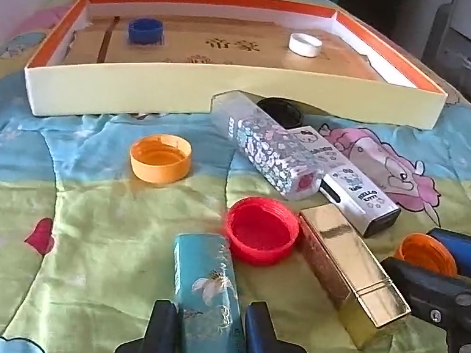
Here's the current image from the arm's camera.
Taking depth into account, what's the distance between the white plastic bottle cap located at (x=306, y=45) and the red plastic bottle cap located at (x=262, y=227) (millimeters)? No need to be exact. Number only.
229
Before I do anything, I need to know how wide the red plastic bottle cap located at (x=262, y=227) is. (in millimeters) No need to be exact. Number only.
30
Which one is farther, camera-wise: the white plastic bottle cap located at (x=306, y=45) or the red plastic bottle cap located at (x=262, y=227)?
white plastic bottle cap
